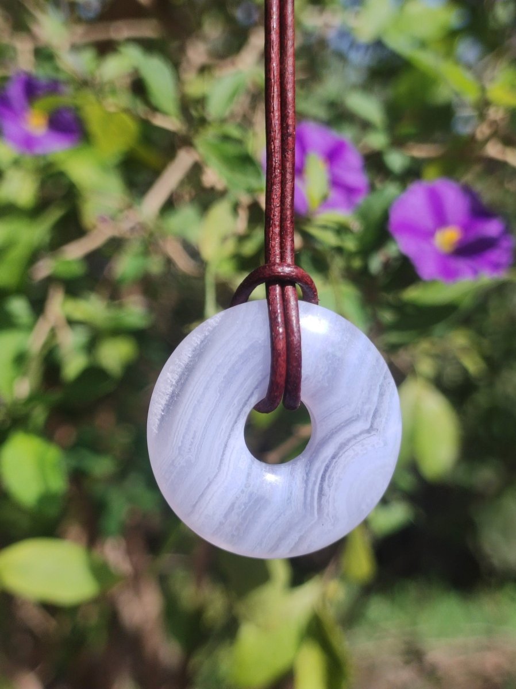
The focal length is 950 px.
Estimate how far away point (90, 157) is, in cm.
16.1
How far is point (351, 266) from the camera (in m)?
0.15
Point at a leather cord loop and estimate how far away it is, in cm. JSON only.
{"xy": [277, 278], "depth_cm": 11.1}
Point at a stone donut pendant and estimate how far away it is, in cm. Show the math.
Location: (224, 455)
Edge pixels: (150, 451), (400, 416)
Size in pixels = sqrt((400 - 150)^2 + (451 - 416)^2) = 252 px
True size ≈ 3.0 cm
Depth = focal length * true size / size in pixels = 950 * 3.0 / 252 = 11.3 cm
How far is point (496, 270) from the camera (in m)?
0.16
